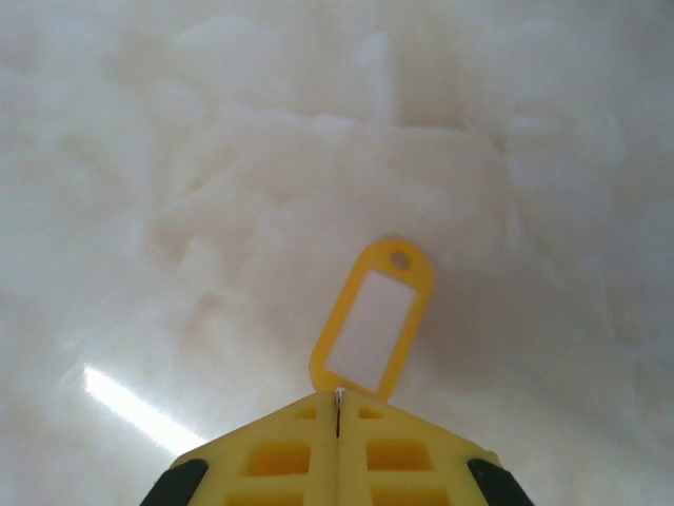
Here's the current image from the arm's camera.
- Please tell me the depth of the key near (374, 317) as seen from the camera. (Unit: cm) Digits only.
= 11.9
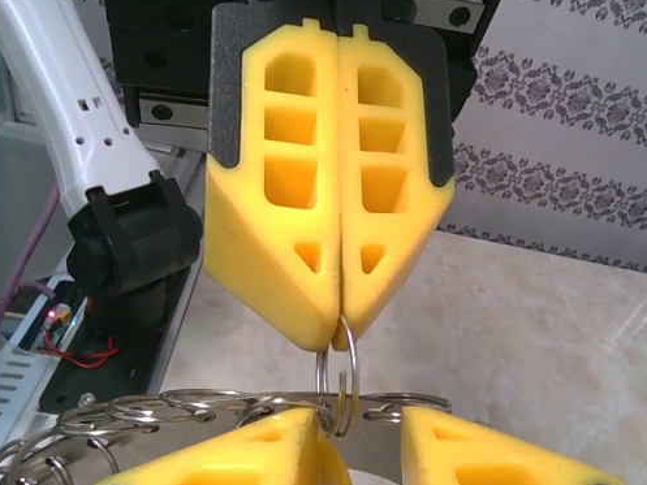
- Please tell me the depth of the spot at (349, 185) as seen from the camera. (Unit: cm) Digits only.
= 10.1
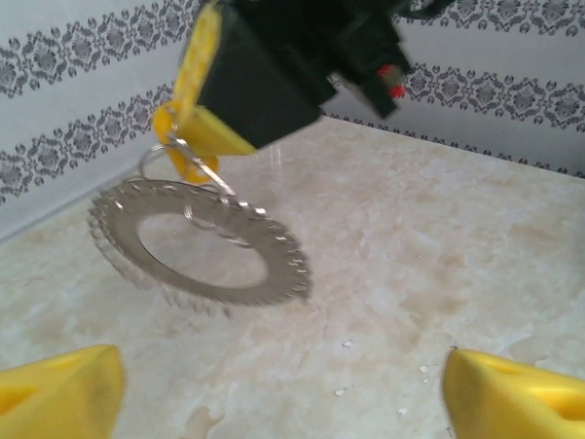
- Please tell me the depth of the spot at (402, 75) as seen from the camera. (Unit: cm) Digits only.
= 15.0
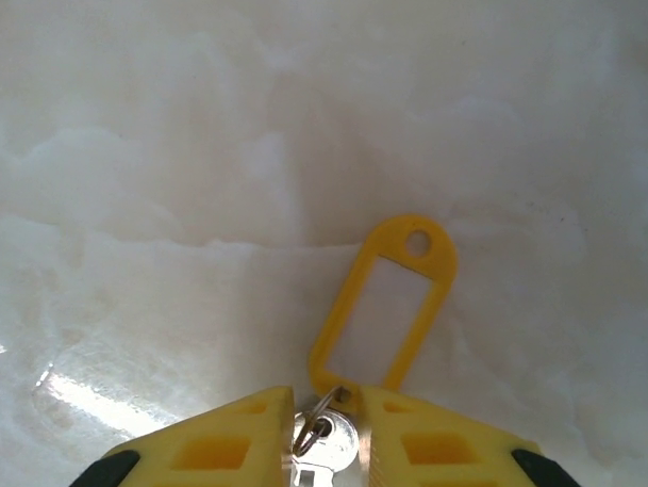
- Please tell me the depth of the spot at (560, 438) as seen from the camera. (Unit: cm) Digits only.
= 10.2
